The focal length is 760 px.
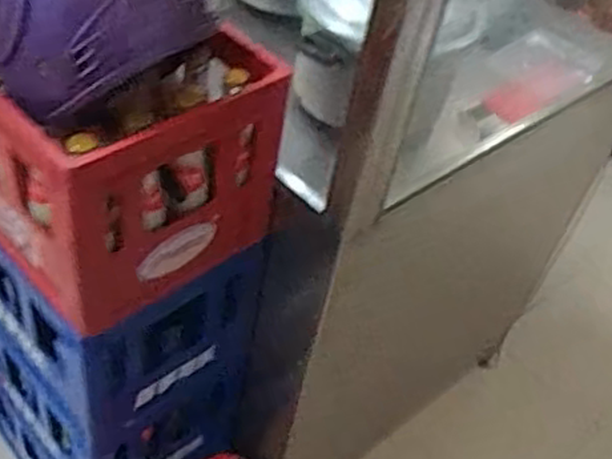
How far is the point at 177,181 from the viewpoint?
83.4cm

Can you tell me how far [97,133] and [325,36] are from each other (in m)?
0.41

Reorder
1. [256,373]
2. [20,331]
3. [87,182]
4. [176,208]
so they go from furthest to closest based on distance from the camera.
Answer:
[256,373]
[20,331]
[176,208]
[87,182]

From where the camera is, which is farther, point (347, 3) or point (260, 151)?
point (347, 3)

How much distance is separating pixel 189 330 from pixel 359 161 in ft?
1.13

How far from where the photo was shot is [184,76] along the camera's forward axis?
0.93 m

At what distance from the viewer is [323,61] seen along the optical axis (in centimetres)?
106.5

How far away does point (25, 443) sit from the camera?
1.46m

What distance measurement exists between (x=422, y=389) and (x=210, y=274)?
71.6cm

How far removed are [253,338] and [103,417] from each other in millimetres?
245

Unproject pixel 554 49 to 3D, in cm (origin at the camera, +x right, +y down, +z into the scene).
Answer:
(38.9, -28.2, 125.7)

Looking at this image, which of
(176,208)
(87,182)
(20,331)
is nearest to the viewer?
(87,182)

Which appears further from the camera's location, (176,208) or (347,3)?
(347,3)

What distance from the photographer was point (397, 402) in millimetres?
1535

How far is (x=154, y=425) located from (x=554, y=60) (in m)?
0.85

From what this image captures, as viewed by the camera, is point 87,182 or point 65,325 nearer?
point 87,182

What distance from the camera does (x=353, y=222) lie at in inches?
35.38

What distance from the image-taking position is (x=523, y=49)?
1.27 m

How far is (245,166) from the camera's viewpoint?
2.937 feet

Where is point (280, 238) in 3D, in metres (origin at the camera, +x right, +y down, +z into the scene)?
(-0.034, 0.012, 0.978)

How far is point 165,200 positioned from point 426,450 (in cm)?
109.5

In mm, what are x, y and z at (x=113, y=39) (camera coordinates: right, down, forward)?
(-178, -176, 706)

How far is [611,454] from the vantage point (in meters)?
1.72
